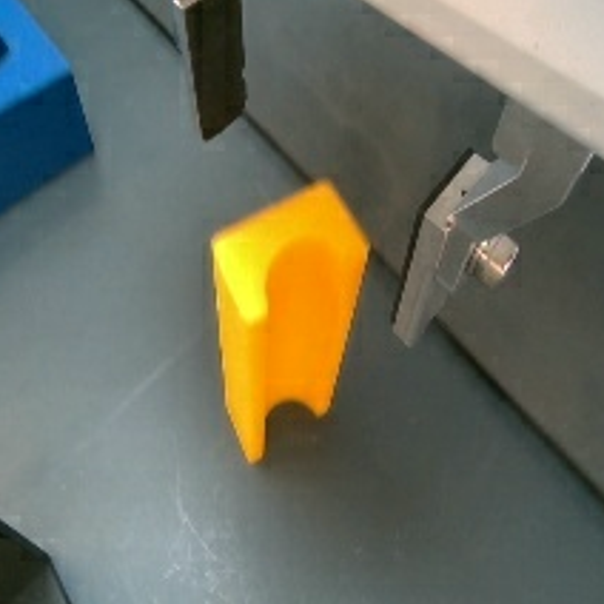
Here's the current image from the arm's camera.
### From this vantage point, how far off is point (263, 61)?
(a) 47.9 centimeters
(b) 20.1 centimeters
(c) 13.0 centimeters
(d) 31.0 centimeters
d

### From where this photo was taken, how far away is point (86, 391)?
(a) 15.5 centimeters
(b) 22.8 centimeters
b

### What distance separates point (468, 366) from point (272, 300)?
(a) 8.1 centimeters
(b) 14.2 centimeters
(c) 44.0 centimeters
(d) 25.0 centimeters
b

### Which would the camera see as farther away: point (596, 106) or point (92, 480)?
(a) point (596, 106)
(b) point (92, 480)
b

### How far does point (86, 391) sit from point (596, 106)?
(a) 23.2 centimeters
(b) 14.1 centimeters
a

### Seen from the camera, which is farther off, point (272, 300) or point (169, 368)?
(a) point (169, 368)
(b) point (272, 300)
a

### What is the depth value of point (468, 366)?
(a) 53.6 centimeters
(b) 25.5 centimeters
b

